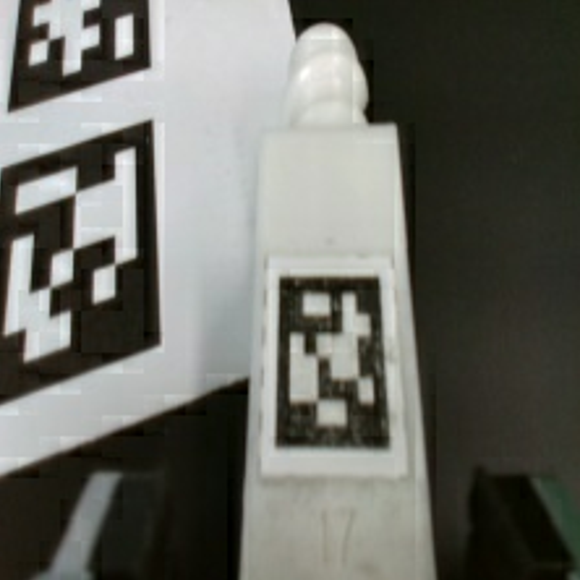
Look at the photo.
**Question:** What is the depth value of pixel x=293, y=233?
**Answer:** about 83mm

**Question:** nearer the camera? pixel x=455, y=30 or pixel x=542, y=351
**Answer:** pixel x=542, y=351

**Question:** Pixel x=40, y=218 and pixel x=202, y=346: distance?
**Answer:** about 56mm

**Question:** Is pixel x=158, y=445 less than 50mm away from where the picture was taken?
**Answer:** nope

